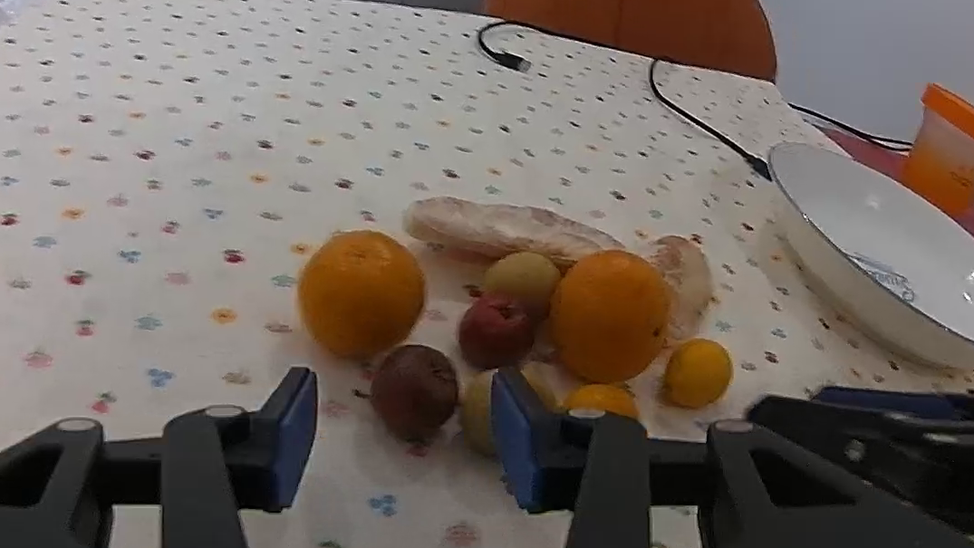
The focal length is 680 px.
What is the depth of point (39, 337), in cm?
18.1
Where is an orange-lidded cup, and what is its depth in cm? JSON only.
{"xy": [956, 148], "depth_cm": 44.2}
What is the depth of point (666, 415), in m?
0.211
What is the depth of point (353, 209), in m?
0.281
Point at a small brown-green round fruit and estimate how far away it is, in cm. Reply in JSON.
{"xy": [528, 278], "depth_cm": 22.6}
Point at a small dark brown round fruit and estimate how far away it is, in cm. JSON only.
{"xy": [417, 389], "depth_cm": 17.8}
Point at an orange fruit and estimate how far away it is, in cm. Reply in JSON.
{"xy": [361, 291], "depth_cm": 19.3}
